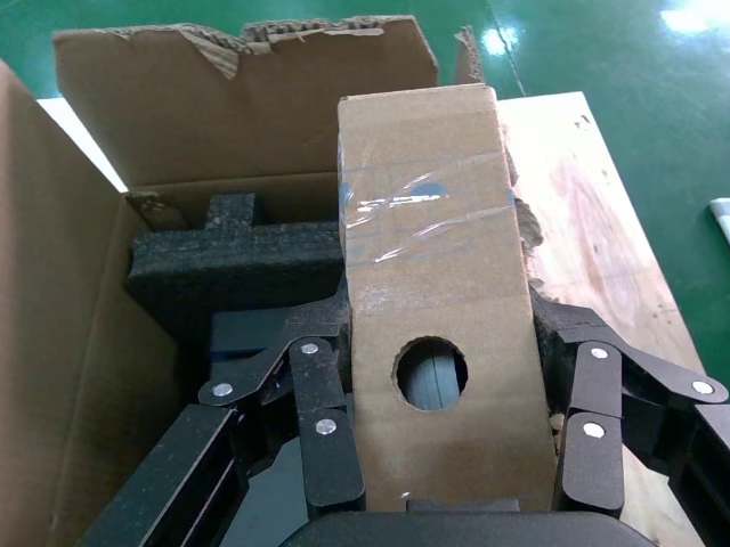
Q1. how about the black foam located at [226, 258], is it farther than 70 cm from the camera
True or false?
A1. false

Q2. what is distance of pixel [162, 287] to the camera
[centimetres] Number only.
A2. 42.7

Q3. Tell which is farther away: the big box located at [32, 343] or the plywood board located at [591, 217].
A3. plywood board

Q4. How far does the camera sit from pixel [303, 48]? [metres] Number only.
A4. 0.327

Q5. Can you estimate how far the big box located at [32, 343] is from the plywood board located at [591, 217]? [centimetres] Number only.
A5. 103.4

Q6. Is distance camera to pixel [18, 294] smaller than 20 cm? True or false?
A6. false

